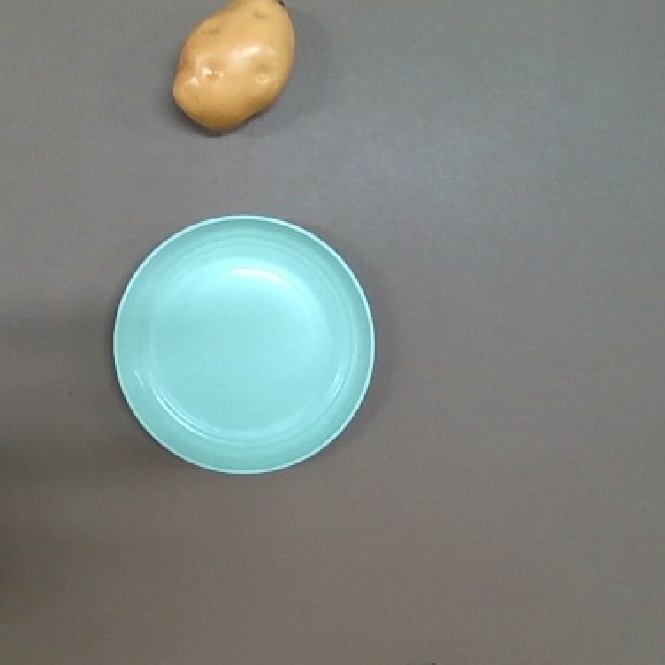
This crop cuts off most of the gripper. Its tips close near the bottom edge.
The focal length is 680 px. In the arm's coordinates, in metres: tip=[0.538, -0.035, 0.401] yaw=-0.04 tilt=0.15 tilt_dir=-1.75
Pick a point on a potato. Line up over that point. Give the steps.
Potato: at (232, 68)
Going straight down, the gripper lands at: (253, 354)
Error right in the picture: about -0.008 m
Error up in the picture: about 0.199 m
Picture right, in the arm's axes = (cos(yaw), sin(yaw)) = (cos(-0.04), sin(-0.04)) = (0.999, -0.040)
Picture up, in the arm's axes = (-sin(yaw), cos(yaw)) = (0.040, 0.999)
Move = error right * picture right + error up * picture up = -0.008 * (0.999, -0.040) + 0.199 * (0.040, 0.999) = (0.000, 0.199) m
New position = tip + move = (0.538, -0.035) + (0.000, 0.199) = (0.538, 0.164) m
Distance to move = sqrt(0.000^2 + 0.199^2) = 0.199 m
Lined up before moving (within 0.02 m)? 0.199 >= 0.02, so no
